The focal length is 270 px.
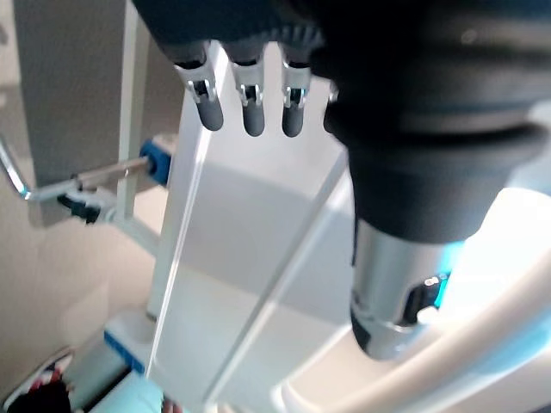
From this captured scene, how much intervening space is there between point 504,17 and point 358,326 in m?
0.089

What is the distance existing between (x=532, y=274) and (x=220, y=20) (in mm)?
216

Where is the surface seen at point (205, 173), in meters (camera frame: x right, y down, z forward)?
(-0.070, -0.044, 0.250)

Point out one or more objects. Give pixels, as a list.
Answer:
- crank [104,176]

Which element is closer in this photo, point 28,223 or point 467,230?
point 467,230

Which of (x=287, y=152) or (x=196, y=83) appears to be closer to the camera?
(x=196, y=83)

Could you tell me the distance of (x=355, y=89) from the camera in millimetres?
56

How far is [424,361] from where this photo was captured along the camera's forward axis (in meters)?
0.220

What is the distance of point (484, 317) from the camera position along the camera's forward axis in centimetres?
18.8

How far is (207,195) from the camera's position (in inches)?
10.10

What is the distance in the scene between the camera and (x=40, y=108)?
0.475m

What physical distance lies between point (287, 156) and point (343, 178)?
0.155ft

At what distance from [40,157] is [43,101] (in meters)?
0.103

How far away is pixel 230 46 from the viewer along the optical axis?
12.3 centimetres

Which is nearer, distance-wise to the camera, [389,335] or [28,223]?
[389,335]

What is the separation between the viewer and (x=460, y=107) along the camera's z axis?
0.047 m

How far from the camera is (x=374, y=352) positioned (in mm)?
97

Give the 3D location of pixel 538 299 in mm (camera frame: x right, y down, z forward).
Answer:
(155, 48, 159)
